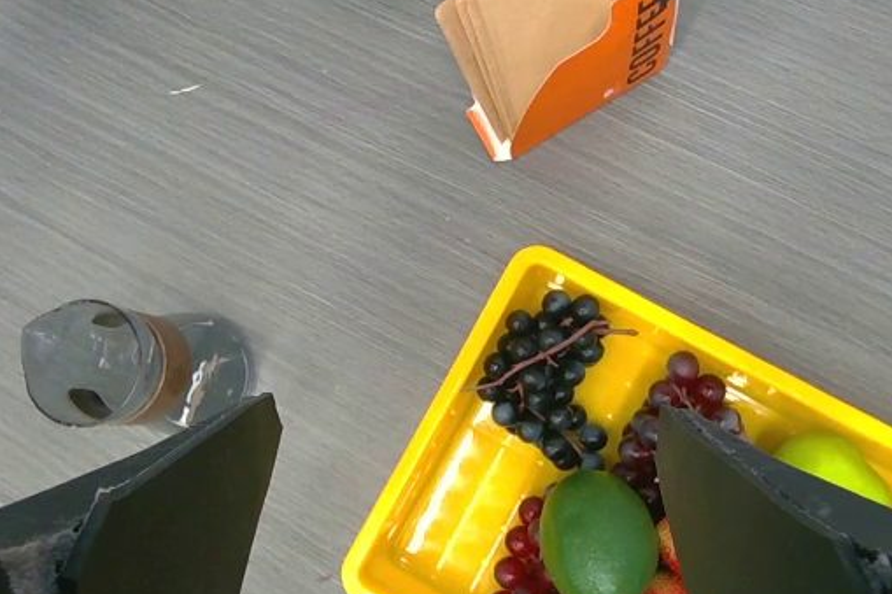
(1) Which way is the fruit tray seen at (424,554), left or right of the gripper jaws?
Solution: left
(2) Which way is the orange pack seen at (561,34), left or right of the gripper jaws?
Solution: right
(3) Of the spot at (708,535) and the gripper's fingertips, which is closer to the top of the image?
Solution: the gripper's fingertips
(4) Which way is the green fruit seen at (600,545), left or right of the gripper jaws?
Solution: right
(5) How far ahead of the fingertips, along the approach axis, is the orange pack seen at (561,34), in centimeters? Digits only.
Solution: 35.5
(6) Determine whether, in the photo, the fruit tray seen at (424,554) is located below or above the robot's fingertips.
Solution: below
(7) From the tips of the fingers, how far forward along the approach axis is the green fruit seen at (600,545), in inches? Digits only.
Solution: 2.6
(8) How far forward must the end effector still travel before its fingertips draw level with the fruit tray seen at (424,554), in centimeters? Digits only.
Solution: 10.5
